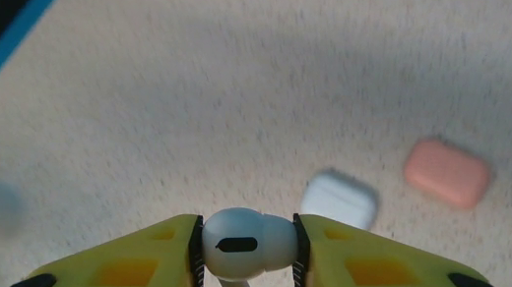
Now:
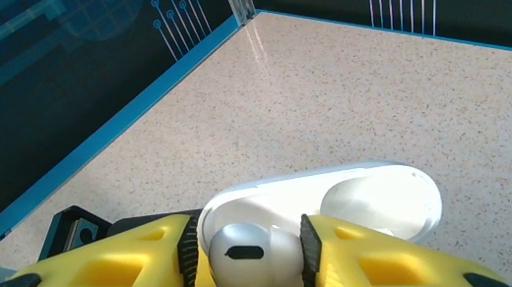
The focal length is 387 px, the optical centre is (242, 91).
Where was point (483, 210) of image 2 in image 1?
[391, 36]
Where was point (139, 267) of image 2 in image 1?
on the gripper
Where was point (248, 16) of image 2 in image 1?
out of view
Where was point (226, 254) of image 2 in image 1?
moved
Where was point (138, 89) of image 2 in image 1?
out of view
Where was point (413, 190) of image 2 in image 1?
moved
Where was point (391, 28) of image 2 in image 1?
out of view
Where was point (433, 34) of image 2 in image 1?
out of view
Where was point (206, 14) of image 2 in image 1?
out of view
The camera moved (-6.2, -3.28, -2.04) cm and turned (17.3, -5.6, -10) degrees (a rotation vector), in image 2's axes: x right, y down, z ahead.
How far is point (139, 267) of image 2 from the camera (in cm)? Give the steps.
Match in image 1: it moves with the camera, so can't triangulate
Depth by eye ≈ 6.9 cm
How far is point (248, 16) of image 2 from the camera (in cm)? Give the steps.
Match in image 1: out of view, so can't triangulate
Depth by eye ≈ 91.9 cm
